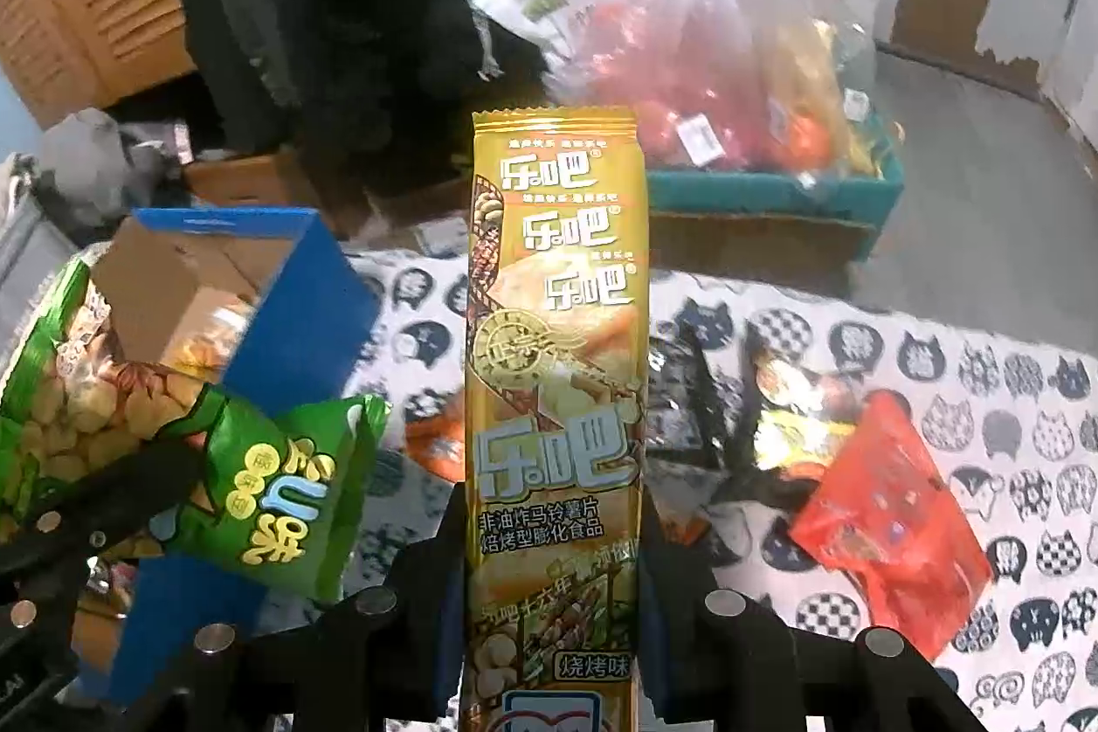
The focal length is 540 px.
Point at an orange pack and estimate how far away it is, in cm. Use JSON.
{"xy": [560, 210], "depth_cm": 11.3}
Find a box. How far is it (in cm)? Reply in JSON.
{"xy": [171, 261], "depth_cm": 39.0}
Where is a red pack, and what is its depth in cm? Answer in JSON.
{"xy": [885, 521], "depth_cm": 22.3}
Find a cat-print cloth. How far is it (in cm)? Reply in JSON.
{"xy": [997, 423], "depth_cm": 27.6}
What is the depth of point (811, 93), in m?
0.393
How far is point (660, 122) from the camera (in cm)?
41.8
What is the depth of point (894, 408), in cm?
25.4
